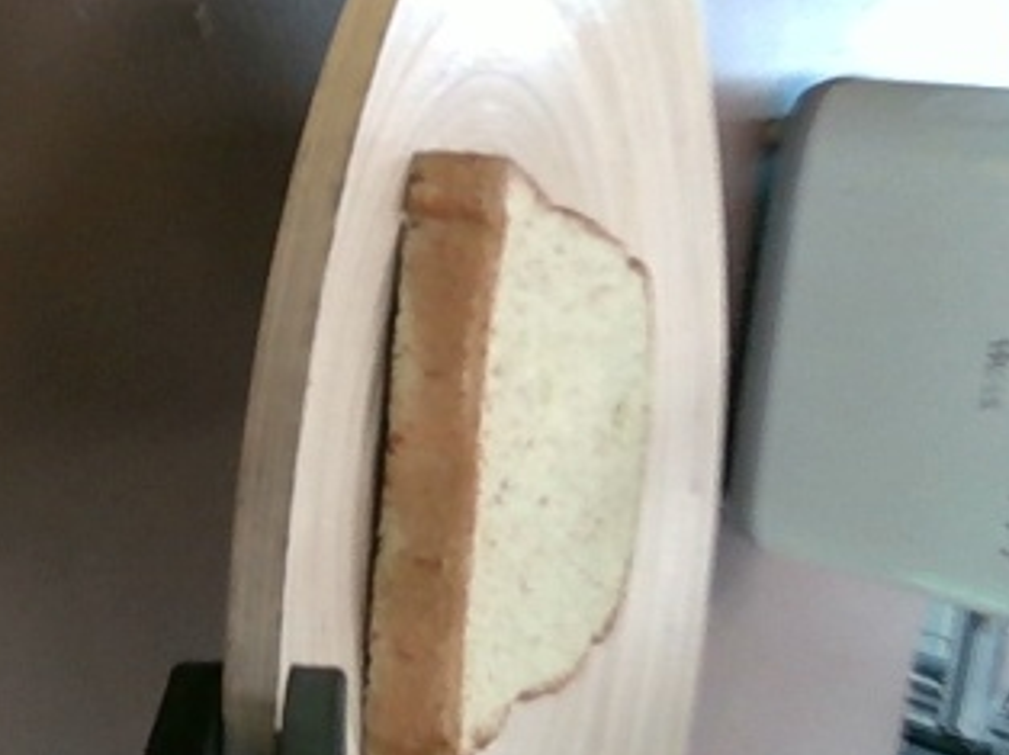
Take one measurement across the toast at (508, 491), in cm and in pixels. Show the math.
True span ≈ 10.9 cm
Edge pixels: (489, 745), (532, 184)
Span in the image = √((532 - 489)² + (745 - 184)²) = 563 px
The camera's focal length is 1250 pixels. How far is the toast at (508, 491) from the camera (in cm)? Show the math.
Distance = focal length × true span / span in the image = 1250 × 10.9 / 563 = 24.2 cm
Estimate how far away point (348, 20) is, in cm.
17.6
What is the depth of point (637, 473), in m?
0.317
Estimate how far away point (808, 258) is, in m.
0.590
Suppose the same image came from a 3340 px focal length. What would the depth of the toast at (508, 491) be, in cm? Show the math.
Distance = focal length × true span / span in the image = 3340 × 10.9 / 563 = 64.7 cm
